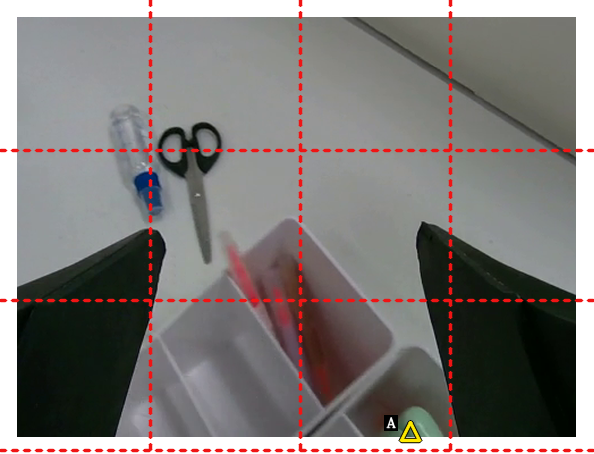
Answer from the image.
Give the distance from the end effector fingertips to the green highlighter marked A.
13.0 centimetres.
